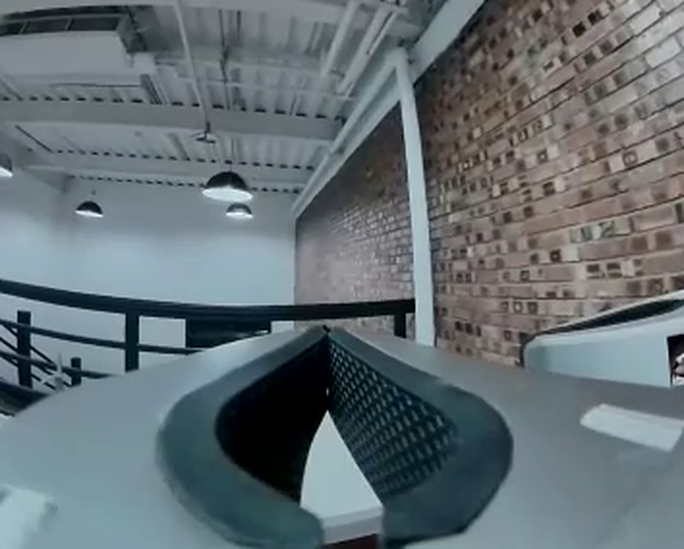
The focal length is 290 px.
Quick one: depth of the point at (505,269), in metres? Round it. Leave out the unit.
1.2
hey which is further back, the point at (414,126) or the point at (366,188)
point at (366,188)
How far is the point at (248,60) from the point at (414,126), in metres? Round it. Leave out the unit.
1.6
What is the depth value of the point at (368,260), in metres? Round it. Leave out the unit.
2.6
Camera distance of the point at (248,60), in metres? Round it. Leave out the unit.
1.9
What distance is there between the point at (78,18) and the point at (491,78), in metres? Round it. Leave out the unit.
2.8
